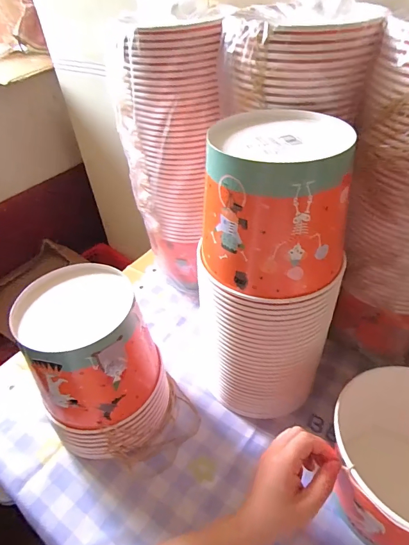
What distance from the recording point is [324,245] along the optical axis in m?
0.33

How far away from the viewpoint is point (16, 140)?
1.00 m

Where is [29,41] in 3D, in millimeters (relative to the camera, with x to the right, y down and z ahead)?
(-530, -697, 1094)

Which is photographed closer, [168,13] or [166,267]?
[168,13]

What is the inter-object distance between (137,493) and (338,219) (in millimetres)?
382

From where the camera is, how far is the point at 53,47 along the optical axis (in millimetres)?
868

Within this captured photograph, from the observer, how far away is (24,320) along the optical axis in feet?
1.29

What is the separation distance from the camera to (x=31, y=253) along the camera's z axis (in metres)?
1.07

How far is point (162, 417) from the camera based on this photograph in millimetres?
504

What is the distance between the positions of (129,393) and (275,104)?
36.2 centimetres

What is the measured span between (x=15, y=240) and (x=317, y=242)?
0.93 meters

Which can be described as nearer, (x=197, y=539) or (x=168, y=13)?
(x=197, y=539)

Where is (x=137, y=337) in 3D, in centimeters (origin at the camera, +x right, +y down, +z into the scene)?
(-7.5, 7.3, 40.7)

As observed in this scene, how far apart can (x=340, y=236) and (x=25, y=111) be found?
3.152 feet

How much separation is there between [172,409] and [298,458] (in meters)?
0.22

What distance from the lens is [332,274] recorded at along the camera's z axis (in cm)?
36.3

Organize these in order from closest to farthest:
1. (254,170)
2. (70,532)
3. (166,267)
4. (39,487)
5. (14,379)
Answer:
(254,170) < (70,532) < (39,487) < (14,379) < (166,267)

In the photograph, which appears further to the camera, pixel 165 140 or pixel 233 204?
pixel 165 140

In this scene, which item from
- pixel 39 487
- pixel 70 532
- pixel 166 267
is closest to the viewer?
pixel 70 532

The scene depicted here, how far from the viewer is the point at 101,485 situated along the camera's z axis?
1.457 ft

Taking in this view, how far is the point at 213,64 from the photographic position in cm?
42.5

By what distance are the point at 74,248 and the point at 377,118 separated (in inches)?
39.19

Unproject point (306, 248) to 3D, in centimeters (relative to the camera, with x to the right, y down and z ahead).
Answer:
(9.1, -2.1, 32.3)
